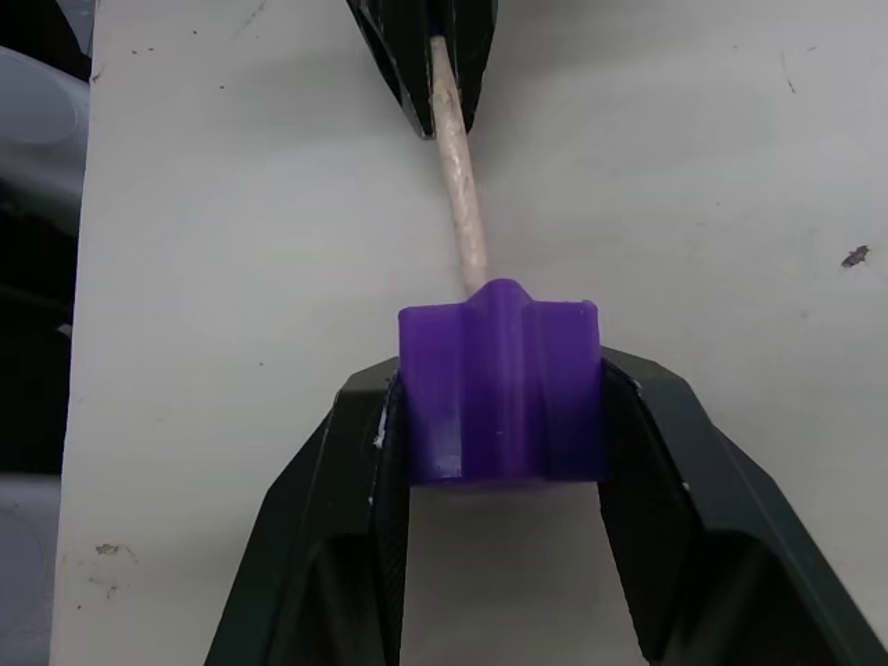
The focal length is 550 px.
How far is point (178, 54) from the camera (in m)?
0.135
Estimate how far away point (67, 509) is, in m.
0.095
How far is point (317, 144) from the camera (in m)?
0.122
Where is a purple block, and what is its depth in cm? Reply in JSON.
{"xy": [501, 366], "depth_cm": 7.7}
